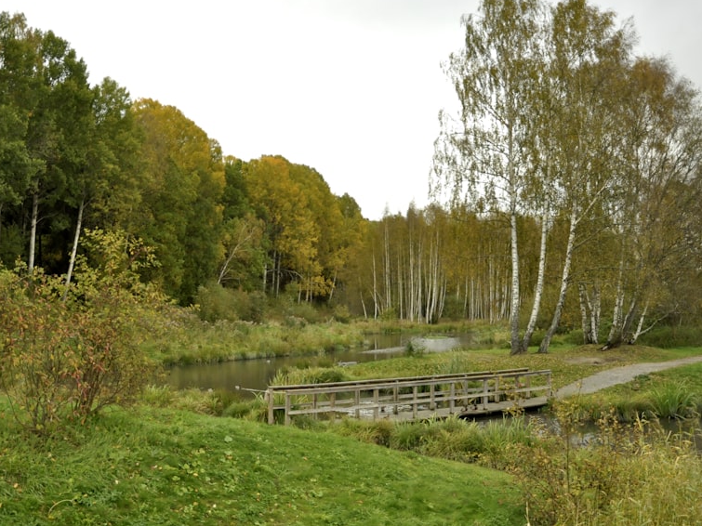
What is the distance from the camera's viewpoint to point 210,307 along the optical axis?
37414 mm

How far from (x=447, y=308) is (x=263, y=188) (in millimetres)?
20310

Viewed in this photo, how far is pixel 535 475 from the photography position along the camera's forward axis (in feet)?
27.1

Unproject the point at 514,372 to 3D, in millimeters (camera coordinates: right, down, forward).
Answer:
(4578, 3054, 18347)

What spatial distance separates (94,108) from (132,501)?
30337mm

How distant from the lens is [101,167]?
31.9 m

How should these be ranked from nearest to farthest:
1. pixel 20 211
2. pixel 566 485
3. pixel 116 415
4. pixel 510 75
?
pixel 566 485, pixel 116 415, pixel 510 75, pixel 20 211

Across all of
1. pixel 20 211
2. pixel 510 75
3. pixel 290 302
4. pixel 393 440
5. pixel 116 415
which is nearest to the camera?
pixel 116 415

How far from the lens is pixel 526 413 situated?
710 inches

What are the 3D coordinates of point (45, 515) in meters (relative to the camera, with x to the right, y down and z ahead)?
(-2.99, 2.47, 6.44)

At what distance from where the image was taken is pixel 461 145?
25472mm

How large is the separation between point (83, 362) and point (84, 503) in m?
2.09

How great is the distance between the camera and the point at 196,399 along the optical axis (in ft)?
52.5

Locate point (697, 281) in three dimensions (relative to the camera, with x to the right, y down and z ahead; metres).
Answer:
(16.85, 0.88, 31.77)

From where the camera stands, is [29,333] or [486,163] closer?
[29,333]

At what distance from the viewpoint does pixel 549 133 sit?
24.4 metres

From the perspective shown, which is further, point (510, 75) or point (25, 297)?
point (510, 75)

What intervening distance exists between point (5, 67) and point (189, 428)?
24.2 meters

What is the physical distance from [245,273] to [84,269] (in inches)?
1506

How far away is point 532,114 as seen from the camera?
2474 cm

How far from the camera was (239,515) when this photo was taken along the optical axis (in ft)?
24.2

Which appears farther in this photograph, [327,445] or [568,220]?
[568,220]

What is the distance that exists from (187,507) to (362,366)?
15.2m
